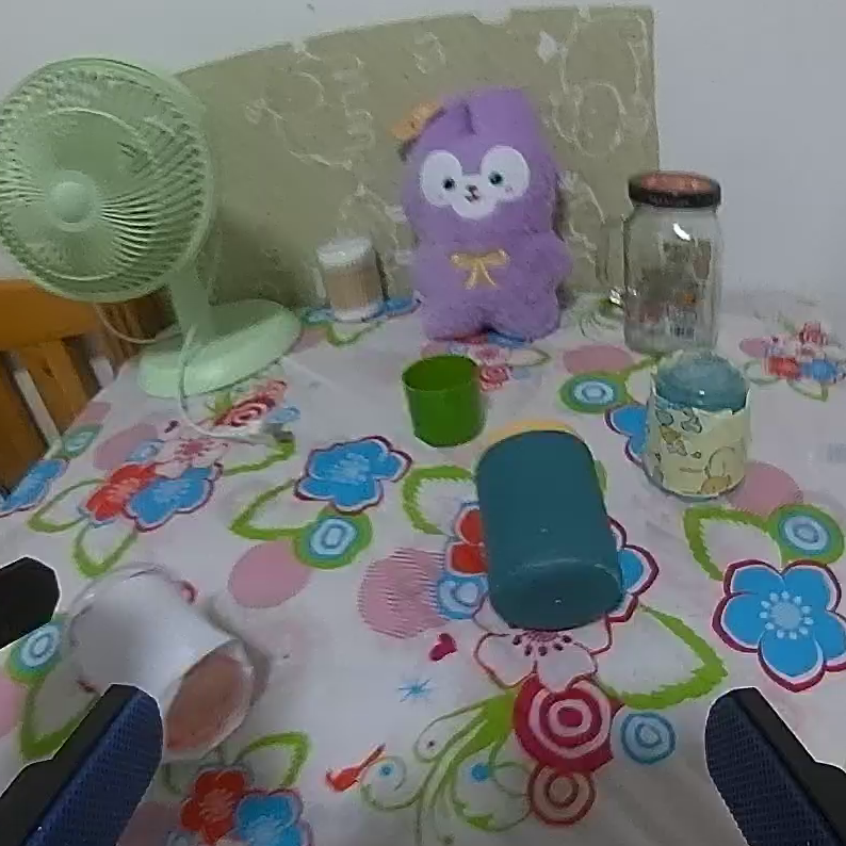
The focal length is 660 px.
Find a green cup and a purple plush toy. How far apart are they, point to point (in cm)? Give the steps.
Green cup: pixel (445, 401), depth: about 42.7 cm
Purple plush toy: pixel (492, 257), depth: about 51.4 cm
Gap across the image: about 14.3 cm
Depth gap = 51.4 - 42.7 = 8.7 cm
Distance = sqrt(gap across the image^2 + depth gap^2) = sqrt(14.3^2 + 8.7^2) = 16.7 cm
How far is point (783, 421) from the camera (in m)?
0.42
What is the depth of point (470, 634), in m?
0.33
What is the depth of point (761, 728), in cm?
9.4
